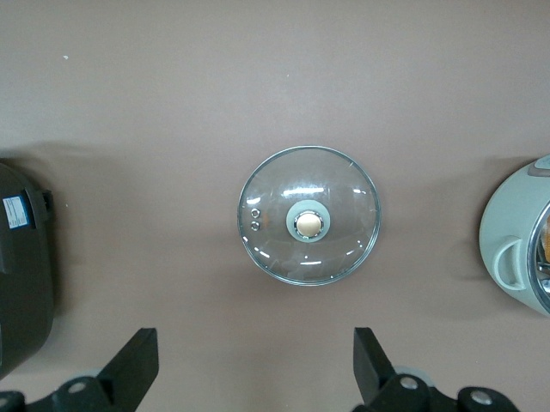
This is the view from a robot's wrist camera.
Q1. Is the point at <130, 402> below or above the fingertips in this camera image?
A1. In the camera image, the point at <130, 402> is below the fingertips.

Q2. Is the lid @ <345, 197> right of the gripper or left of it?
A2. Right, no doubt.

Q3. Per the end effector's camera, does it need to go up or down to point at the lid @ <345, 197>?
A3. Go up.

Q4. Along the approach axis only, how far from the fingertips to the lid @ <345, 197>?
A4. I'd say 397 millimeters.

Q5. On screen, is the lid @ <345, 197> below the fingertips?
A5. No.

